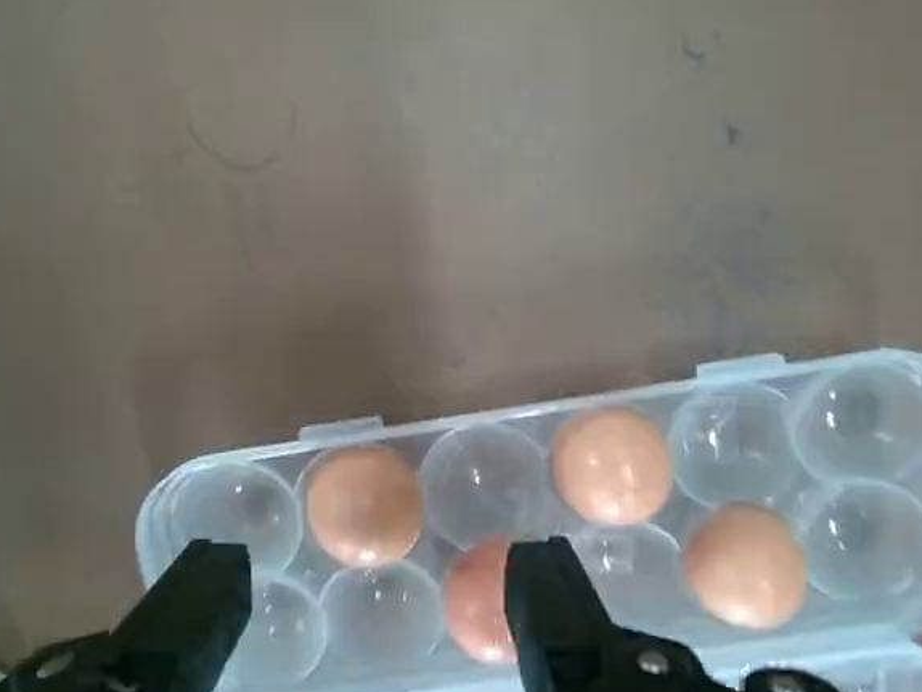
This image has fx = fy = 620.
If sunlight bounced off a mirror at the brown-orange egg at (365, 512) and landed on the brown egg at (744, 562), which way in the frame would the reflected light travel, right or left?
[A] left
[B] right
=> [B] right
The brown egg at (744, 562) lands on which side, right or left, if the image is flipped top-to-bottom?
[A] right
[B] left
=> [A] right
